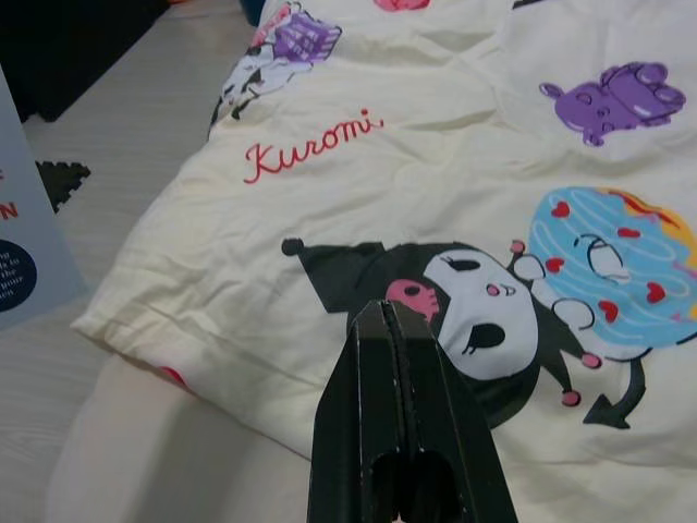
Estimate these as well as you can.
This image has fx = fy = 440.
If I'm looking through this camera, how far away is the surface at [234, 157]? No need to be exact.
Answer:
0.45 m.
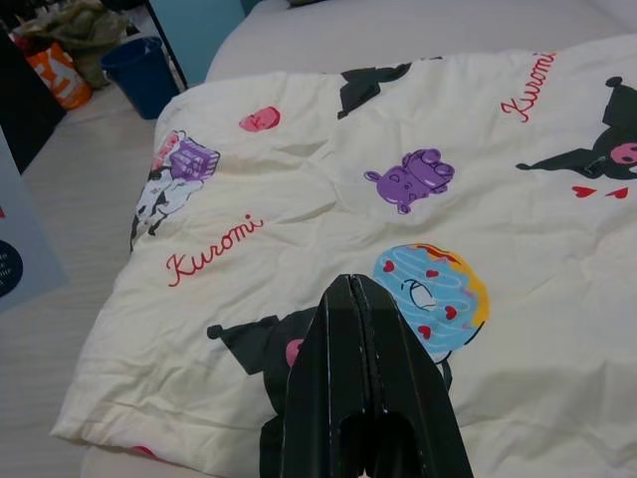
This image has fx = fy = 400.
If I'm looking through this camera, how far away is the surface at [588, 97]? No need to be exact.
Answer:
0.58 m.
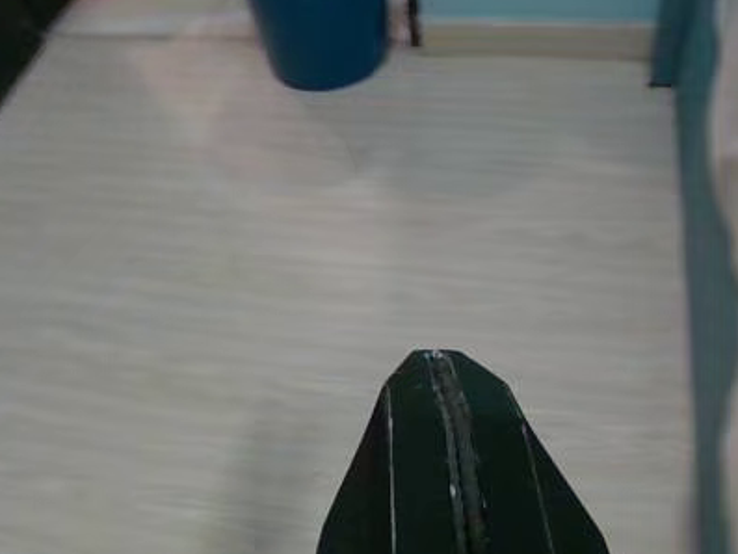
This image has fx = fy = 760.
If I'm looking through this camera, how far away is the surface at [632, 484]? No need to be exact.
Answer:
0.81 m.
